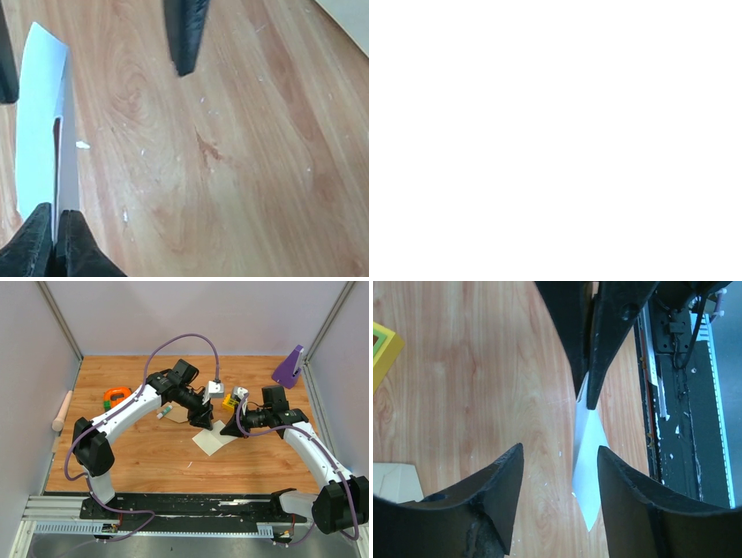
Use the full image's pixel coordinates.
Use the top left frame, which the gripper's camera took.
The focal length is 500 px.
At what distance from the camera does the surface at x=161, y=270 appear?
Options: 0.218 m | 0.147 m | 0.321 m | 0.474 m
0.321 m
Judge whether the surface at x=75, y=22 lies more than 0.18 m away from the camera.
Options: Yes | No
Yes
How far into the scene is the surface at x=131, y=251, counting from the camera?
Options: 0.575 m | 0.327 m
0.327 m
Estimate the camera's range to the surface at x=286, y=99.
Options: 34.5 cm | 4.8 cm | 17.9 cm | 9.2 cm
34.5 cm
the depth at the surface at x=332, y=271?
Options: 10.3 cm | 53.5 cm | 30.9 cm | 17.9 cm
30.9 cm
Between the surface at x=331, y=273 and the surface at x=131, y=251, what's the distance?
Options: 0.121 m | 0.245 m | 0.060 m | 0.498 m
0.121 m
